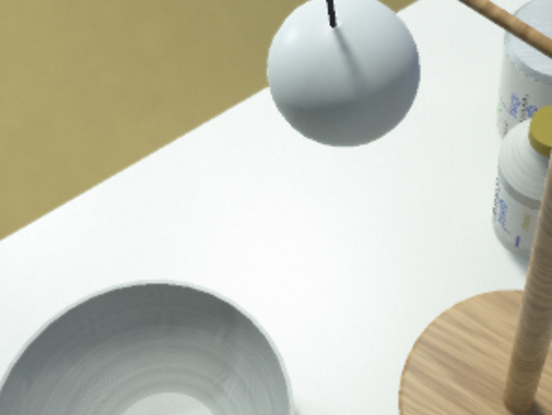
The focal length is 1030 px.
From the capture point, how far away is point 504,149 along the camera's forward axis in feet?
2.14

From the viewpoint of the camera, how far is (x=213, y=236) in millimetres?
763

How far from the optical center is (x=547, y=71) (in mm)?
660

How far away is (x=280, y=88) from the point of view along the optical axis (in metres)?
0.43

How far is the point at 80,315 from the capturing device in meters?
0.68

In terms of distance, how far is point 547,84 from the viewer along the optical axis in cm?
66.1
